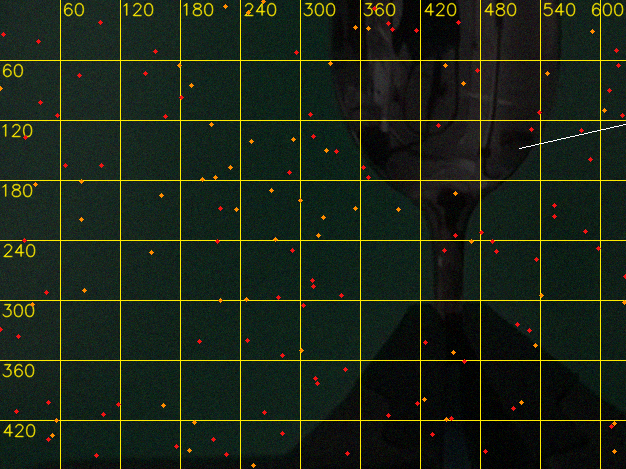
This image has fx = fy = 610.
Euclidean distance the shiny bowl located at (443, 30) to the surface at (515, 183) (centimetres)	10.6
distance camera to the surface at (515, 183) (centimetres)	18.9
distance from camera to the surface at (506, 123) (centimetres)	9.6
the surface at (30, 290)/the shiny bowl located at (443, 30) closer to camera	shiny bowl located at (443, 30)
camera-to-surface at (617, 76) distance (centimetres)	18.1
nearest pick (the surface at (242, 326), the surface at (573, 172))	surface at (573, 172)
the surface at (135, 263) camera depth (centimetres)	25.6
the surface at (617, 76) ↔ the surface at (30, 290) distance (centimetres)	24.8
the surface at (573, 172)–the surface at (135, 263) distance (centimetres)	17.1
